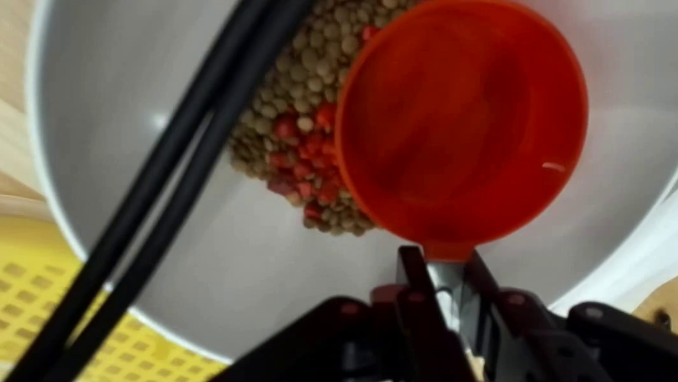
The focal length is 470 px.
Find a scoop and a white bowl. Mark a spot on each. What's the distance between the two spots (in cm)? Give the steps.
Scoop: pixel (461, 127), depth ~ 18.6 cm
White bowl: pixel (250, 270), depth ~ 17.7 cm
Gap in the image plane ~ 9.9 cm
Depth gap = 18.6 - 17.7 = 0.9 cm
Straight-line distance = sqrt(gap in the image plane**2 + depth gap**2) = sqrt(9.9**2 + 0.9**2) = 9.9 cm
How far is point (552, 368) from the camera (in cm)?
9.2
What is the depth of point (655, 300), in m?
0.320
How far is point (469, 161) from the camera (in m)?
0.192
